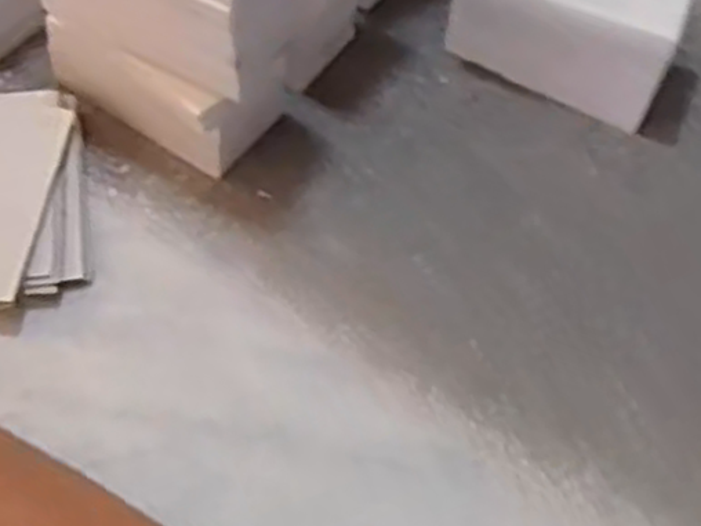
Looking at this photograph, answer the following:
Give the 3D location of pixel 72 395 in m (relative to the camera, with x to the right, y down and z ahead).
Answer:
(-0.155, 0.073, 0.585)

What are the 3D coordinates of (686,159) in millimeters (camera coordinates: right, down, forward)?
(236, -75, 756)

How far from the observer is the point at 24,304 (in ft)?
2.010

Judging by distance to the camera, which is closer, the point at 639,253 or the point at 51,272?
the point at 51,272

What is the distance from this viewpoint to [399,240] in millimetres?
688

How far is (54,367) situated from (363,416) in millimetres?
178

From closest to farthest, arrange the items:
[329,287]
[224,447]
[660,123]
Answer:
[224,447]
[329,287]
[660,123]

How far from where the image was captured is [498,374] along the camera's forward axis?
0.635 m

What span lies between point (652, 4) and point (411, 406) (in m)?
0.306

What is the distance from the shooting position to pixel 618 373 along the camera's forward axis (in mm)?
646

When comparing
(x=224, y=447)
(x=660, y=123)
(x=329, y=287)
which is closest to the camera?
(x=224, y=447)

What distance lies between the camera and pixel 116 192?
0.684 m

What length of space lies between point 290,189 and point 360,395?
6.26 inches

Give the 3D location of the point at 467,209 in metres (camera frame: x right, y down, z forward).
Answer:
(0.077, -0.037, 0.706)

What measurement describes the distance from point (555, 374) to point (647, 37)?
0.227m

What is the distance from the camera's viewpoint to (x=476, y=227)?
69.6 cm

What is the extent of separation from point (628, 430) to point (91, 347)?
31.1 cm

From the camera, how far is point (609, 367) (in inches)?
25.49

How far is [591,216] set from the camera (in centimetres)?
70.6

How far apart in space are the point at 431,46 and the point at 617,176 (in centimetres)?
16.9

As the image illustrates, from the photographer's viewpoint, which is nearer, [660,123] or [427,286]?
[427,286]

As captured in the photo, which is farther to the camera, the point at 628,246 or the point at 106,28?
the point at 628,246

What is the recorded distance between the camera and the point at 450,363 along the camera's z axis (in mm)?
634
